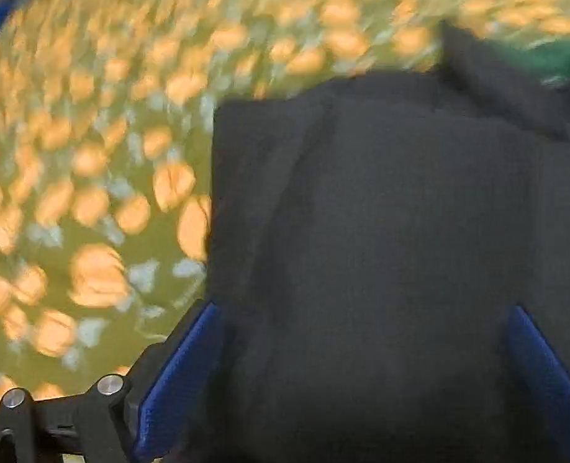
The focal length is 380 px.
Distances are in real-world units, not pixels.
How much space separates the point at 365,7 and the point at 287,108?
0.274 meters

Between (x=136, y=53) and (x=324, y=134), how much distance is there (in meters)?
0.323

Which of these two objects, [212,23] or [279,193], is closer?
[279,193]

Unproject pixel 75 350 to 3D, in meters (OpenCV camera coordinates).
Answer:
(-0.136, 0.077, 0.210)

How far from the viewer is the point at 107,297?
0.228m

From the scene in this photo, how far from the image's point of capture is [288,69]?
0.338m

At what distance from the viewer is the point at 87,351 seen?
20.9 cm

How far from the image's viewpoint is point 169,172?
0.283m

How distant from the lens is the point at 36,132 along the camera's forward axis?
0.359 metres

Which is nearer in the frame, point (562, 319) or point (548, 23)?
point (562, 319)

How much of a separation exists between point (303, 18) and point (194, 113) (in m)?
0.198

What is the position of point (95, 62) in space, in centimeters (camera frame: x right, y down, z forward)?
(-26.4, -21.2, 43.2)

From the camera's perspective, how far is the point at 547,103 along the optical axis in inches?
8.72

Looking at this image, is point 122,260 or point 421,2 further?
point 421,2

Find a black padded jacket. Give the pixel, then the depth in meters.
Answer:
(428,193), 0.196 meters

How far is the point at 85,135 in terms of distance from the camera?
330 mm

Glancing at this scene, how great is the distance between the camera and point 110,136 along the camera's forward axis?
32.0cm

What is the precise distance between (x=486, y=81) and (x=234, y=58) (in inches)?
9.91
